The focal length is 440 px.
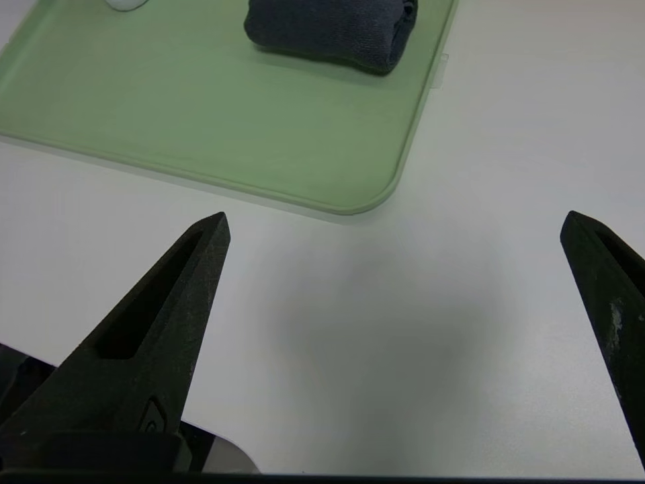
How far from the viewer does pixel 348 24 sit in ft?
0.915

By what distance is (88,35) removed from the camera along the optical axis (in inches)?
15.83

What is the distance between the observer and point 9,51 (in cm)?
41.2

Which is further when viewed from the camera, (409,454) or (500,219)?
(500,219)

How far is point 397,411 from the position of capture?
22.8 centimetres

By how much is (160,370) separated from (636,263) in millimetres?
98

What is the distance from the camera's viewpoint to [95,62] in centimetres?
38.6

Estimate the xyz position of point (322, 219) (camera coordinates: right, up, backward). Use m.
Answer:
(0.000, 0.014, -0.281)

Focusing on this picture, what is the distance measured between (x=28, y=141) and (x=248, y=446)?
30.8 cm

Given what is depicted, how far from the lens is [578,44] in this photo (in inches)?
11.06

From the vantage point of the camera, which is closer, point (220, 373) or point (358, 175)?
point (220, 373)

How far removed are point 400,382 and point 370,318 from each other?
39 millimetres

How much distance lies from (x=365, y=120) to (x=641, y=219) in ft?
0.587

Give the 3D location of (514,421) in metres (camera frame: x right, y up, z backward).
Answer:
(0.097, -0.091, -0.212)

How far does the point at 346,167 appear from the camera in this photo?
28.8 cm

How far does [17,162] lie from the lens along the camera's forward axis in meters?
0.368

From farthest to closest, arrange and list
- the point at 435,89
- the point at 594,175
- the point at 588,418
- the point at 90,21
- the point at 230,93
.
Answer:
the point at 90,21
the point at 230,93
the point at 435,89
the point at 594,175
the point at 588,418

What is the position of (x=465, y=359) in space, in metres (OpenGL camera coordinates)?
(0.077, -0.063, -0.229)

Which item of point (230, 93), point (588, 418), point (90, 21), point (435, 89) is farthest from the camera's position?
point (90, 21)

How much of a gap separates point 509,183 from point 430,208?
0.050 meters

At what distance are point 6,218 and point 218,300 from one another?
0.196 meters

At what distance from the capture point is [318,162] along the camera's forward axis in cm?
29.5
